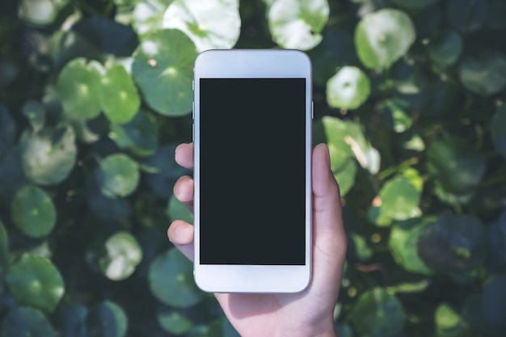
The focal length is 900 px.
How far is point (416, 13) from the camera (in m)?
0.659
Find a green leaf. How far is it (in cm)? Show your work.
Pixel: (166, 71)
Edges: (162, 31), (170, 115)
Apparent span = √((170 - 162)² + (115 - 31)²) = 84 px
Actual span ≈ 6.1 cm
Depth = focal length · actual span / apparent span = 900 · 6.1 / 84 = 65.4 cm
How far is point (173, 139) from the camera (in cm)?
69.3
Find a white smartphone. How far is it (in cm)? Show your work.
Pixel: (254, 170)
Edges: (251, 52), (254, 292)
Apparent span = √((254 - 251)² + (292 - 52)²) = 240 px
Actual span ≈ 16.4 cm
Depth = focal length · actual span / apparent span = 900 · 16.4 / 240 = 61.5 cm
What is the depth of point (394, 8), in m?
0.659
